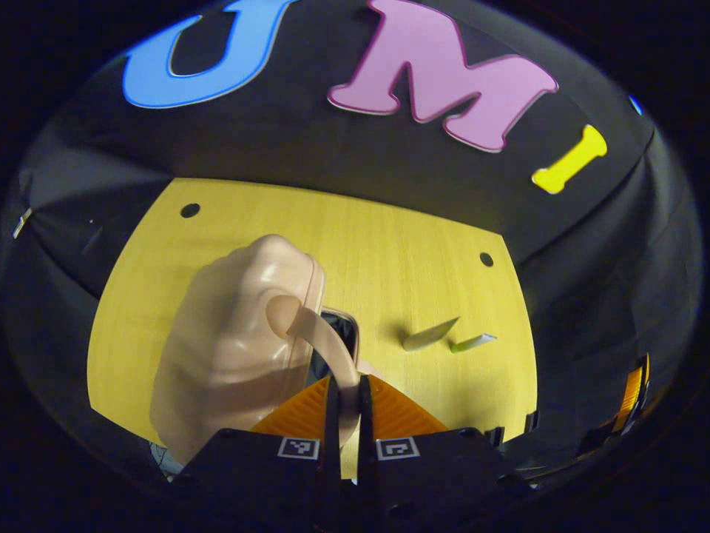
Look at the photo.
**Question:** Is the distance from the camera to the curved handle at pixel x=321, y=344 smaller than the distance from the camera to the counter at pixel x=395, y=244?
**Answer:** yes

